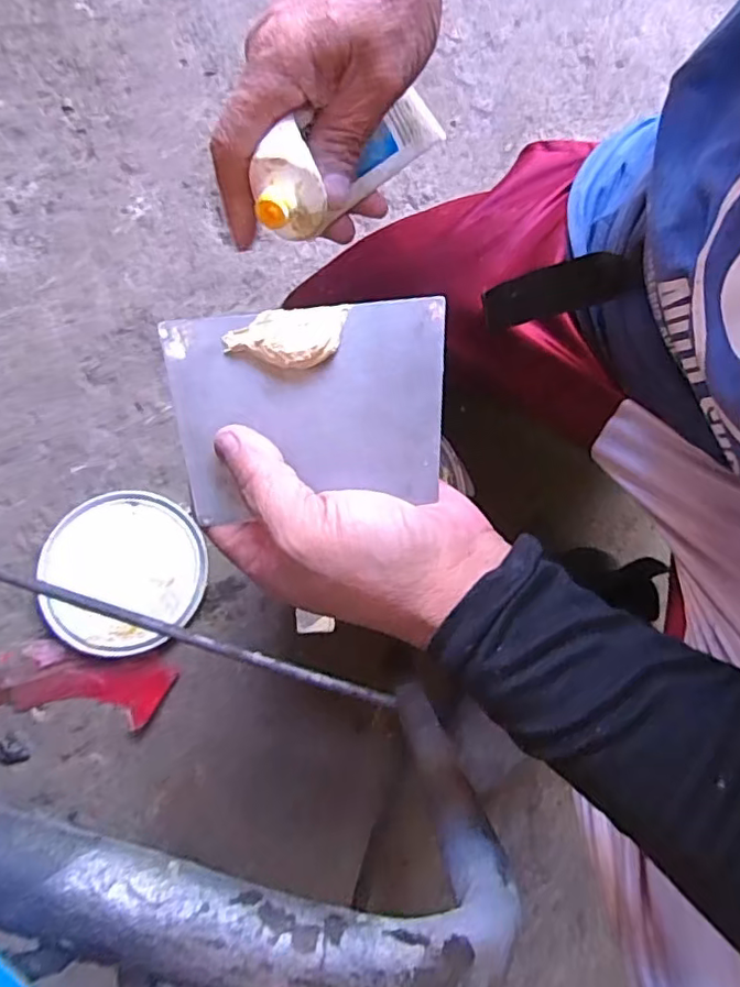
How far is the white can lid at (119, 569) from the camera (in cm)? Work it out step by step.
Edges: (34, 576), (208, 576)
Real size: about 16.7 cm
Size in the image = 208 - 34 = 174 px
Focal length: about 650 px
Distance from the camera = focal length * real size / size in the image = 650 * 16.7 / 174 = 62.4 cm
